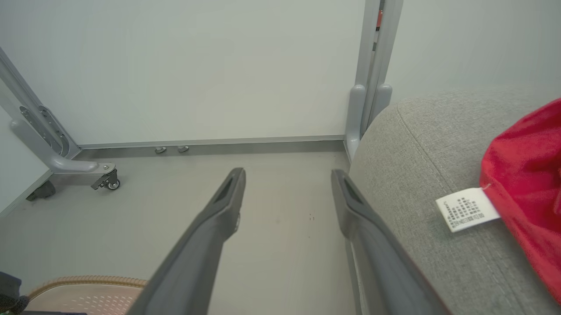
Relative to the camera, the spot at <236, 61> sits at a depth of 20.3 in.
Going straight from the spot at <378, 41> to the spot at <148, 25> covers 20.4 in.
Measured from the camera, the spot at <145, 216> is 21.7 in away.
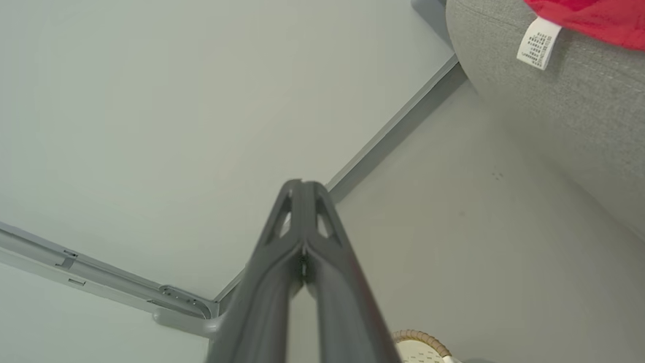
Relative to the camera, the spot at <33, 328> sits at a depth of 25.1 in.
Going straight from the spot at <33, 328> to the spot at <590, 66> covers 35.4 in.
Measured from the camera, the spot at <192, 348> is 33.5 in away.
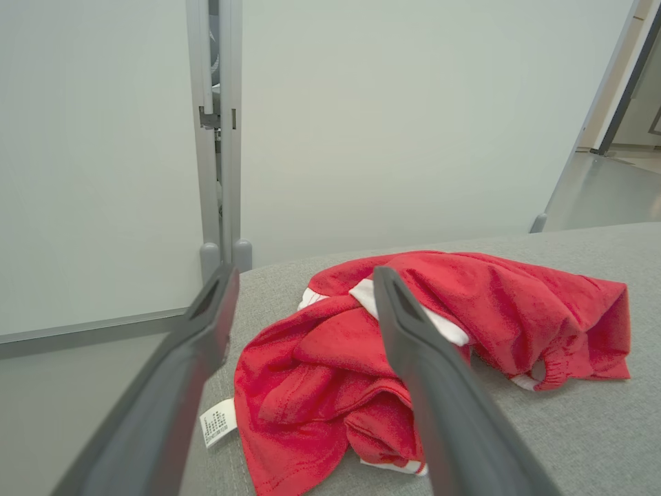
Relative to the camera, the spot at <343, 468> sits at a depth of 8.1 in.
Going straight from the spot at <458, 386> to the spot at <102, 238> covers 25.7 in.
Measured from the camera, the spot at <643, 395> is 10.7 in away.
